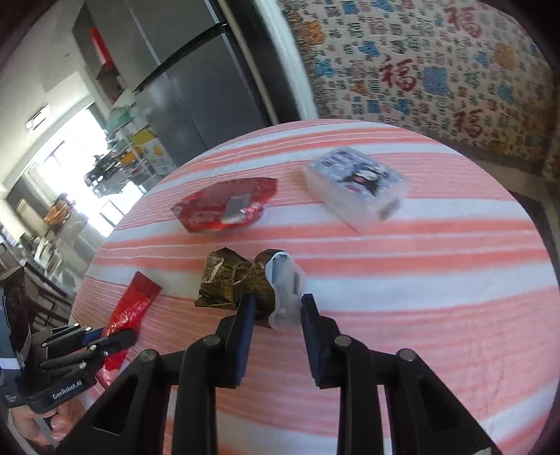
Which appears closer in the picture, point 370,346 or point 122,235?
point 370,346

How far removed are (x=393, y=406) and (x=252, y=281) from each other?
90 mm

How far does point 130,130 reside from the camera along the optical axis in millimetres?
1452

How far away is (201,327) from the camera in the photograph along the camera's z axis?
148 millimetres

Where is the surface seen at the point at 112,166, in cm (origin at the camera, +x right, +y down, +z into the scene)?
(-353.7, -136.7, 343.8)

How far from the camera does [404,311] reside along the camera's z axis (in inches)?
4.47

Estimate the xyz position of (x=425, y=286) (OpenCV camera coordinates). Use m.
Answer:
(0.099, 0.038, 0.119)

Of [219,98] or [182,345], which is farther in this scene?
[219,98]

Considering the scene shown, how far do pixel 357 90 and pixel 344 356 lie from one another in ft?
2.467

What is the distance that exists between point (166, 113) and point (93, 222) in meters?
3.393

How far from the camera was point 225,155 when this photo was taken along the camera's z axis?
338 millimetres

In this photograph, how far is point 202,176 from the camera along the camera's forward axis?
1.032 feet

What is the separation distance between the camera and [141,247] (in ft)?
0.801

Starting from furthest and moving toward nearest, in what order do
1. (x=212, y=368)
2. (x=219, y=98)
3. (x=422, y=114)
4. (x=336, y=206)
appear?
(x=219, y=98), (x=422, y=114), (x=336, y=206), (x=212, y=368)

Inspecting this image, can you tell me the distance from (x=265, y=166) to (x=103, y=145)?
465.3 centimetres

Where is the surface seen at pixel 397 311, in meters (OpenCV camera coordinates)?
(0.075, 0.052, 0.116)

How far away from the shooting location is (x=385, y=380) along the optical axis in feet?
0.195

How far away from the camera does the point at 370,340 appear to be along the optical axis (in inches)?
4.30

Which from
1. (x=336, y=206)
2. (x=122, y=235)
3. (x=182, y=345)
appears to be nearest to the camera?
(x=182, y=345)

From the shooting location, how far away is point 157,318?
16.4 centimetres

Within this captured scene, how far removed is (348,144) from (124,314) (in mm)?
319

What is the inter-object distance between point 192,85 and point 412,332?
1.034 meters
